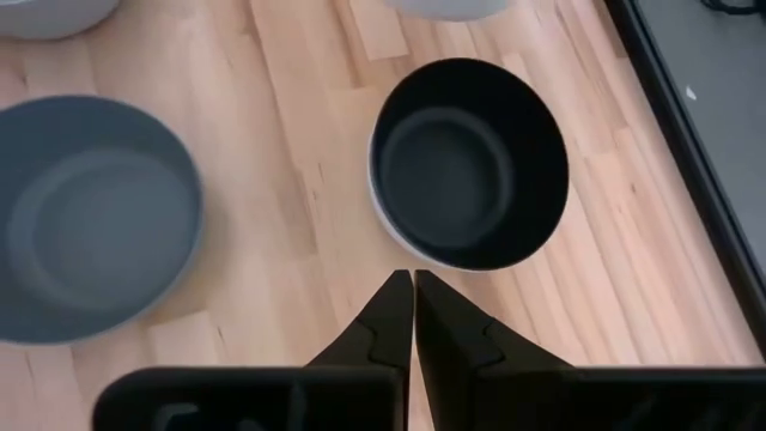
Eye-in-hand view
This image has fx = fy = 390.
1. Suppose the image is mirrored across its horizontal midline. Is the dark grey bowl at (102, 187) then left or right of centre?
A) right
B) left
B) left
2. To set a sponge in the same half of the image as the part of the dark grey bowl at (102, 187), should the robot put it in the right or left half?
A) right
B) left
B) left
